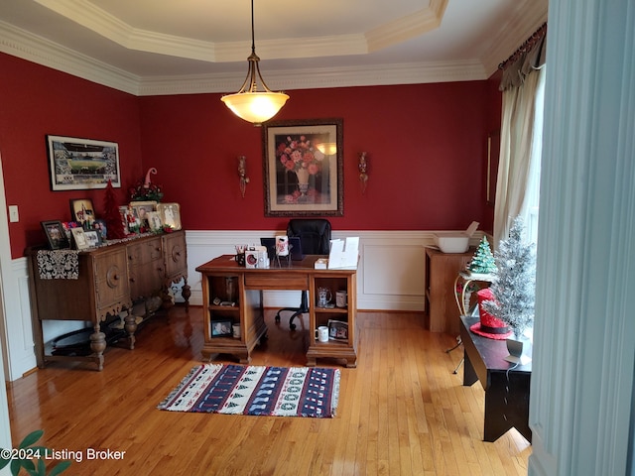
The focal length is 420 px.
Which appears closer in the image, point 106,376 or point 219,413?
point 219,413

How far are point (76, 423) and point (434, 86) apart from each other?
444cm

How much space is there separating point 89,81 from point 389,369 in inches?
157

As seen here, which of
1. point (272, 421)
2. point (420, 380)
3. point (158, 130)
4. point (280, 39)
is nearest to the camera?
point (272, 421)

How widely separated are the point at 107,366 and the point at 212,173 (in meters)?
2.46

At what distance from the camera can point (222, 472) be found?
223 cm

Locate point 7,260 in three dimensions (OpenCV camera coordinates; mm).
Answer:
(-2421, 174, 3246)

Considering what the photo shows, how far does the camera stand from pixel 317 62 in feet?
14.4

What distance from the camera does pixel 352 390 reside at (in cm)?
307

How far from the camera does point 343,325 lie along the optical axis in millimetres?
3480

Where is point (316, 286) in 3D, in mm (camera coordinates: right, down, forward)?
(-13, 405, 3500)

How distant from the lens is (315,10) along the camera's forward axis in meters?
3.43

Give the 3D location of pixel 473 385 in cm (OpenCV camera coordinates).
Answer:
(117, 110, 311)

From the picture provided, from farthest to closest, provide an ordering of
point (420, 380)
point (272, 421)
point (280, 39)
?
point (280, 39) > point (420, 380) > point (272, 421)

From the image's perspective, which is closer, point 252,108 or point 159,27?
point 252,108

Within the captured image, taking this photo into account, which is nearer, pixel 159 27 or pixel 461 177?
pixel 159 27

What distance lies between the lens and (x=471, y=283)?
3918mm

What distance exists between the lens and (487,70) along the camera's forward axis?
14.1ft

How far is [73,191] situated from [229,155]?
5.67 ft

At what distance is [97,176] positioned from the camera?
4242mm

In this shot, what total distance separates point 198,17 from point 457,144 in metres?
2.89

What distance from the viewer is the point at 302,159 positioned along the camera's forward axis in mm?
4828

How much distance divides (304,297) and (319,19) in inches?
106
